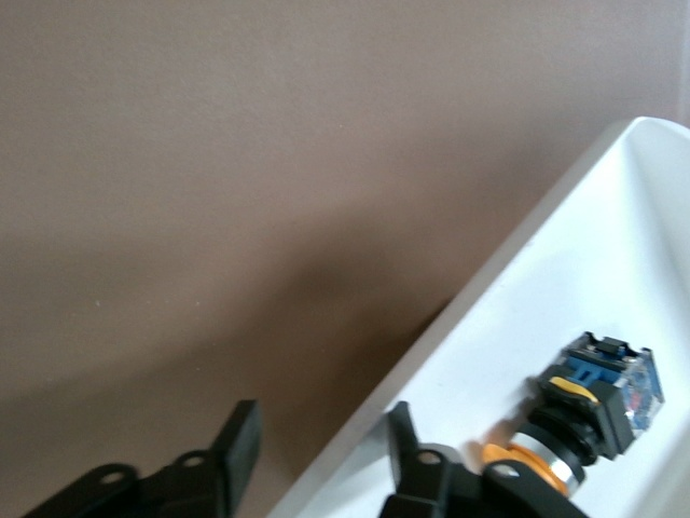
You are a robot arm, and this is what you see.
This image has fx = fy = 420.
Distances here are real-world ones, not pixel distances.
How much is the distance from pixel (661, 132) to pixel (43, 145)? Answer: 34.1 centimetres
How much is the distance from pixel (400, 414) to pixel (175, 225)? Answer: 21.8 centimetres
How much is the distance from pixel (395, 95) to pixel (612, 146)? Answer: 19.9 centimetres
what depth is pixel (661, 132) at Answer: 20.6 centimetres
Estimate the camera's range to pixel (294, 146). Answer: 32.2 centimetres
